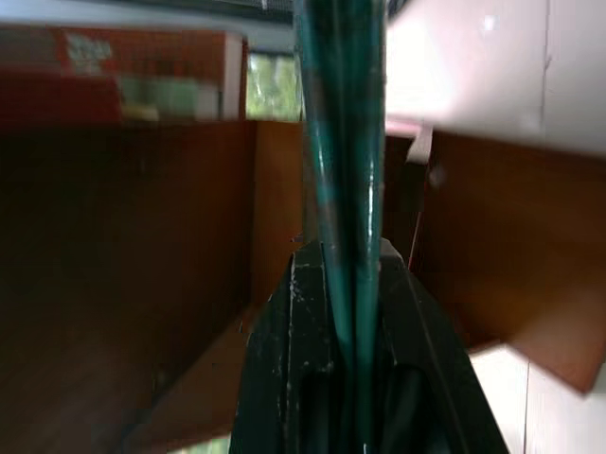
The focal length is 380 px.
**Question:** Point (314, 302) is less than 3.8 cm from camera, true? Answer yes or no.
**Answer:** No.

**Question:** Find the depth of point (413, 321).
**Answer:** Roughly 6.3 cm from the viewpoint.

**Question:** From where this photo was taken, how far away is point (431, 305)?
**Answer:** It's 6.6 cm away.

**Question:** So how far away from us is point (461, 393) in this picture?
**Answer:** I'd estimate 5.6 cm.

